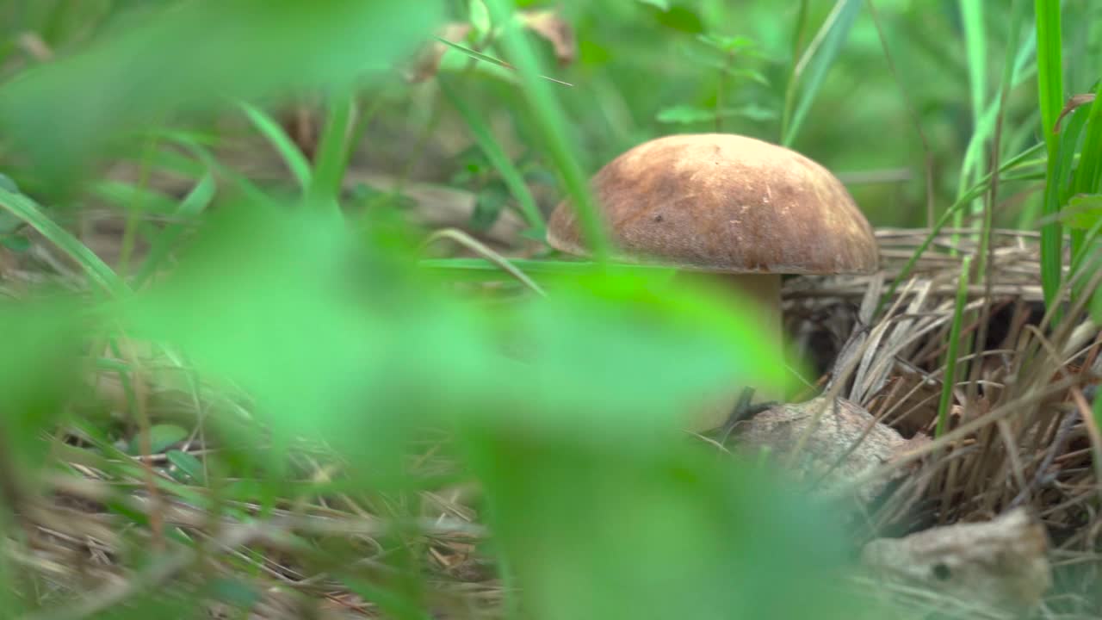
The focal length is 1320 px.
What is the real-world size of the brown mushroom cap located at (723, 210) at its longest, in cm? 10 centimetres
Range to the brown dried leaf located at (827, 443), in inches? 15 inches
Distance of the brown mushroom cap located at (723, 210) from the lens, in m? 0.42 metres
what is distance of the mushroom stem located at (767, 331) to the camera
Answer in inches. 18 inches
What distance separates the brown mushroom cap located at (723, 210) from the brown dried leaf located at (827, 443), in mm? 84 millimetres
